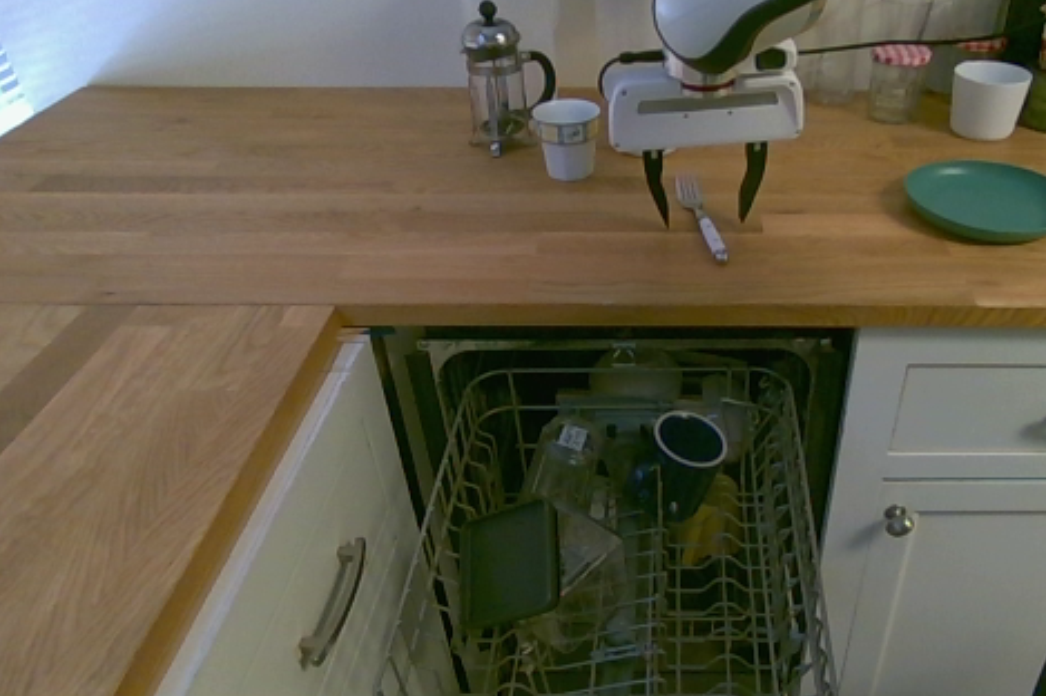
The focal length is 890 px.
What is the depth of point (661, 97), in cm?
87.7
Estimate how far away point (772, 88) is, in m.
0.876
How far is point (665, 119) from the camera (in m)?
0.890
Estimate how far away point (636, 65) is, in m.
0.867
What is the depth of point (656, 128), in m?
0.896
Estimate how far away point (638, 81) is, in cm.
86.3
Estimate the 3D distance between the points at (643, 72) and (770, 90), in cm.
12.7
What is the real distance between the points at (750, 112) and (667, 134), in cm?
8.6
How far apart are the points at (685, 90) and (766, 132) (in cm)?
9.8
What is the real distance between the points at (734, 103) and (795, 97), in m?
0.060
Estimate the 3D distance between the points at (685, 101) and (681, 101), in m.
0.004
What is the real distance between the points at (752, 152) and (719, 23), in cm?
25.8
